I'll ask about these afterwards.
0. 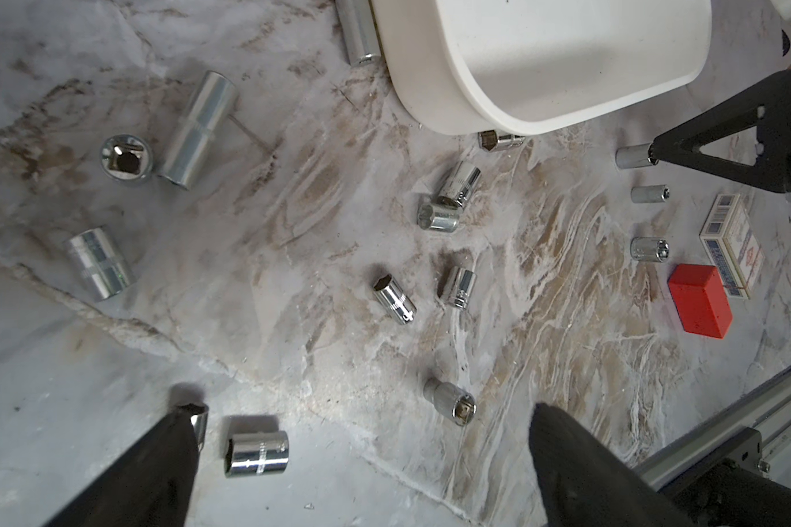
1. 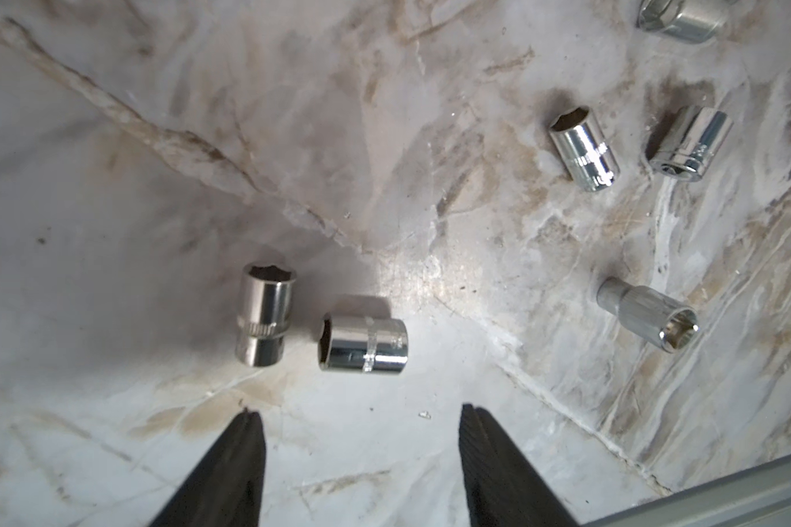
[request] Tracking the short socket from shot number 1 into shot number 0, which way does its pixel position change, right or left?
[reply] left
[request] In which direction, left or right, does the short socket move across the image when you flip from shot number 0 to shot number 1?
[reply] right
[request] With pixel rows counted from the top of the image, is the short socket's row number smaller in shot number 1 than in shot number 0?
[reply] yes
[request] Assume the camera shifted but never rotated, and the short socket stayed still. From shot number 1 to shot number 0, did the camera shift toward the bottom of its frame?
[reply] no
